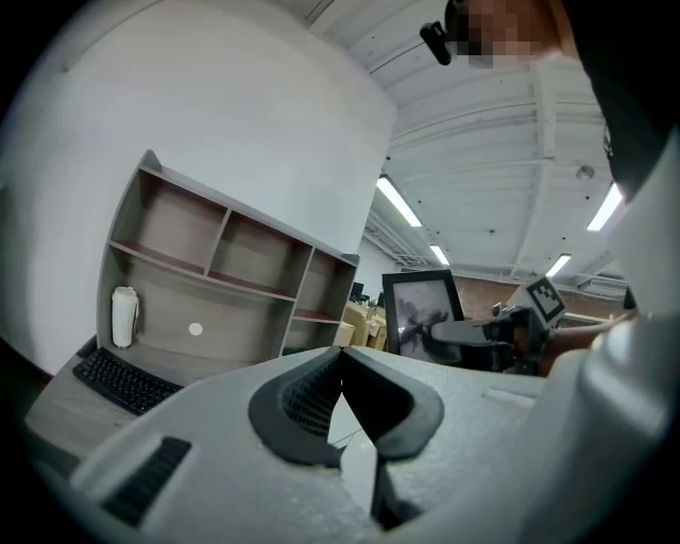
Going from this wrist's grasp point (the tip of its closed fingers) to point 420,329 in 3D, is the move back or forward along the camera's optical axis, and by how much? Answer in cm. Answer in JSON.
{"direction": "forward", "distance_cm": 8.4}

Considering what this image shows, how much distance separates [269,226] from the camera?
0.483 m

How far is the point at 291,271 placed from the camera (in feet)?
2.160

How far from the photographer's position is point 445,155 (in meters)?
1.488

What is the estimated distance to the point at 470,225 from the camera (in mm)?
2521

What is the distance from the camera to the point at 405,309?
21.0 centimetres

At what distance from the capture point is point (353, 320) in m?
2.231

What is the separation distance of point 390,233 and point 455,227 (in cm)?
153.1

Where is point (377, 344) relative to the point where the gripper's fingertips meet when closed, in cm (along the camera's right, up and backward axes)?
(50.3, -97.7, -195.3)

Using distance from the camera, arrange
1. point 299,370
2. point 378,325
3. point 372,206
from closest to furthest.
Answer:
point 299,370
point 378,325
point 372,206

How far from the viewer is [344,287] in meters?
0.767

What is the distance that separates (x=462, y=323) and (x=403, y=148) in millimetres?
2252

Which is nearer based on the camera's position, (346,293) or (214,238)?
(214,238)

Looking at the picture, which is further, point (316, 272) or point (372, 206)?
point (372, 206)

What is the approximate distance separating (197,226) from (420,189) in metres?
2.751

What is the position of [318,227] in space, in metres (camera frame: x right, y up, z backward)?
(-0.105, 0.200, -0.737)

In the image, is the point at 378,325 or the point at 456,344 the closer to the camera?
the point at 456,344

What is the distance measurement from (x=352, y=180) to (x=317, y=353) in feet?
3.062

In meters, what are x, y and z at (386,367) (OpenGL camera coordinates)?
(0.025, -0.052, -0.077)

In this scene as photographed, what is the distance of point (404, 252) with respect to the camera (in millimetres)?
4771

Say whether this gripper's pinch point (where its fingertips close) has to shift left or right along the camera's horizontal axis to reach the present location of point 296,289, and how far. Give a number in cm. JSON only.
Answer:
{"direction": "left", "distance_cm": 16.9}

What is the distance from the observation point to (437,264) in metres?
4.840

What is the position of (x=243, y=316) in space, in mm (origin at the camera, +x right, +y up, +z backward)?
(-380, -181, -563)

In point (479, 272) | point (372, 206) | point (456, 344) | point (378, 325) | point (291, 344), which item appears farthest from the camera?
point (479, 272)

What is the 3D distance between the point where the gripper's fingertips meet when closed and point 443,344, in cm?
14.6

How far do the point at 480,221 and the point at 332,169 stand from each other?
300.0 centimetres

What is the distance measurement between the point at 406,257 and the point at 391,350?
527.3 cm
